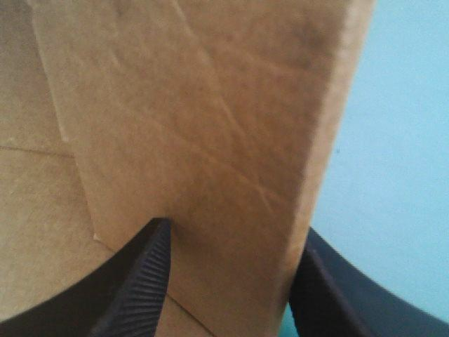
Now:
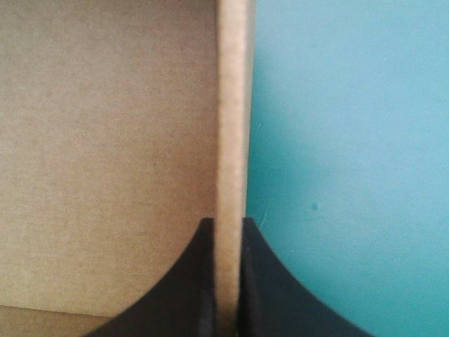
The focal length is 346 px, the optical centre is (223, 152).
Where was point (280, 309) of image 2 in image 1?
on the gripper
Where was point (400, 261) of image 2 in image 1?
[429, 214]
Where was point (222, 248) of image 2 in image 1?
moved
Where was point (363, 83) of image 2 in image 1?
[378, 26]
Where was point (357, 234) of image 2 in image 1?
[379, 182]
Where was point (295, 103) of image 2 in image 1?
hidden
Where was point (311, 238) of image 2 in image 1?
[327, 185]
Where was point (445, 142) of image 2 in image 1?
out of view
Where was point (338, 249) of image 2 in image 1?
[358, 199]
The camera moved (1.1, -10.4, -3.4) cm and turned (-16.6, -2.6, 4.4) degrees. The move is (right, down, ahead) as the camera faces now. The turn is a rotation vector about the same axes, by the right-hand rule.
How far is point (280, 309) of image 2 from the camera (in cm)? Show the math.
Match in image 1: it moves with the camera, so can't triangulate
Depth ≈ 6.9 cm
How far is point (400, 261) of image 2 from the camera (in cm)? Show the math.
Match in image 1: (429, 214)
Lens distortion: small
With the camera's turn undone = (429, 214) rotated by (16.6, 2.6, -4.4) degrees = (451, 96)
Parallax in y = 96 − 261 = -165 px
Pixels from centre = 96 − 152 = -56 px
Depth = (focal length × move down − pixels from centre × move ahead) ÷ parallax = (346 × (-10.4) − (-56) × (-3.4)) ÷ (-165) = (-3598.4 − 190.4) ÷ (-165) = -3788.8 ÷ (-165) = 23.0 cm
